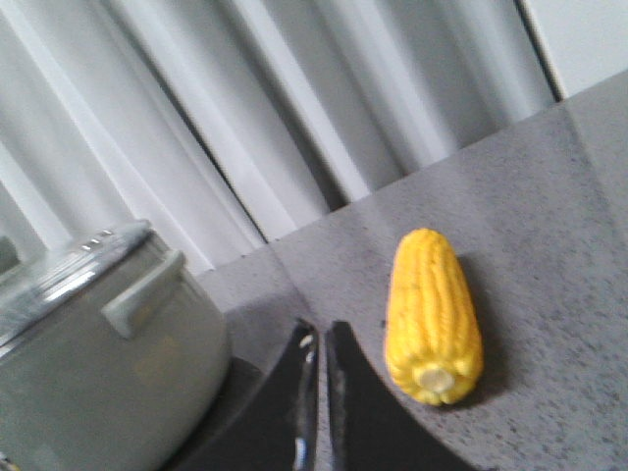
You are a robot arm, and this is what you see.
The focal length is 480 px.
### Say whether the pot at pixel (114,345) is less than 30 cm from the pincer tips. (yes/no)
Yes.

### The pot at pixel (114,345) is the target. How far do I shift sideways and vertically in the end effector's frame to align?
13.2 cm to the left, 11.5 cm down.

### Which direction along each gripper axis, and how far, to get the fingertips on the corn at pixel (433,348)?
5.9 cm to the right, 7.2 cm down, 10.6 cm forward.

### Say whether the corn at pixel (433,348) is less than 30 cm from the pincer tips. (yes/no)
Yes.

